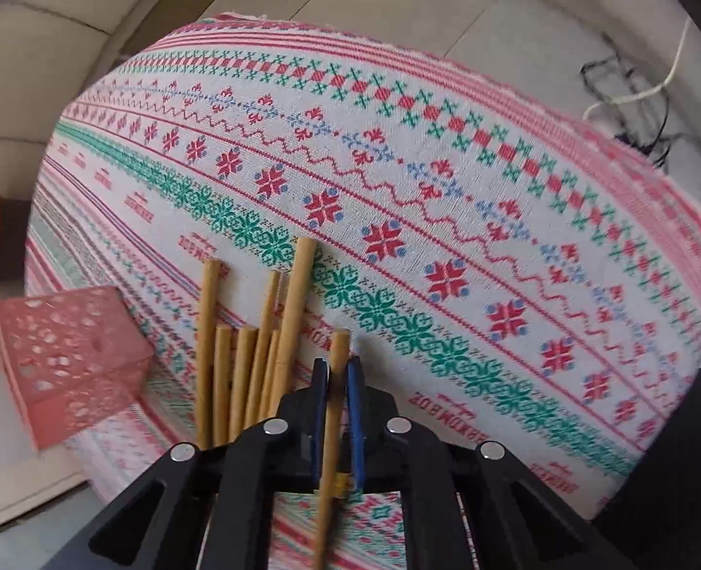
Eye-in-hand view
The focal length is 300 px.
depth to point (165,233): 5.8 inches
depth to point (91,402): 4.6 inches
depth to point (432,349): 4.5 inches
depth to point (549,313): 3.9 inches
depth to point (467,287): 4.2 inches
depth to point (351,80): 4.4 inches
